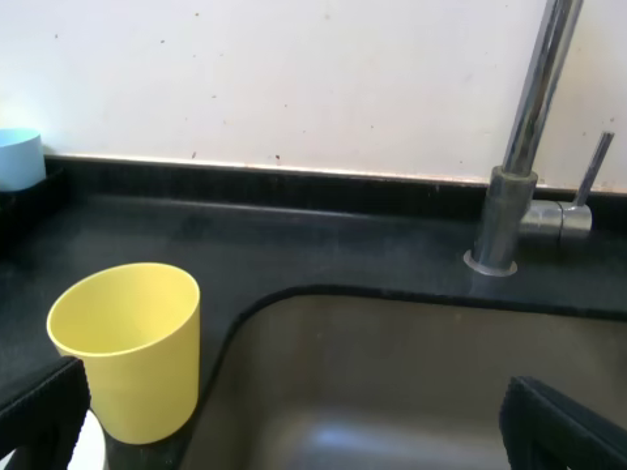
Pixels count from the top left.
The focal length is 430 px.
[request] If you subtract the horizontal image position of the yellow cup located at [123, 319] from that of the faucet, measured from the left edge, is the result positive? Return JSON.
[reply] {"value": "yes"}
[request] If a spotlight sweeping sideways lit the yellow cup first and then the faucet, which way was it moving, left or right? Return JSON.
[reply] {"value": "right"}
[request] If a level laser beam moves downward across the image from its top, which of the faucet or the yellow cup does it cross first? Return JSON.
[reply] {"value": "the faucet"}
